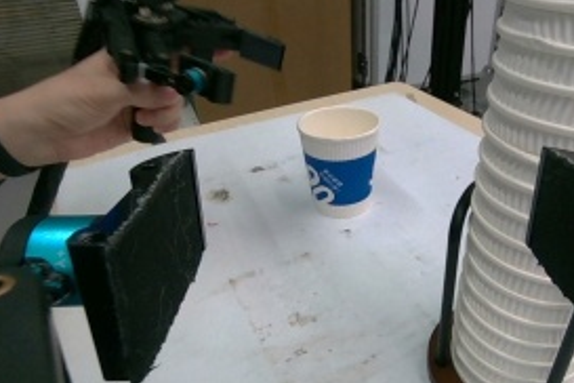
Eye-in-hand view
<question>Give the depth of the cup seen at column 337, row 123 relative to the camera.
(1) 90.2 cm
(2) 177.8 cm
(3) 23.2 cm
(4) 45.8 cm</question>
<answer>(4)</answer>
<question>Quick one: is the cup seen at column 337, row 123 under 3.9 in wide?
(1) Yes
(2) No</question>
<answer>(1)</answer>
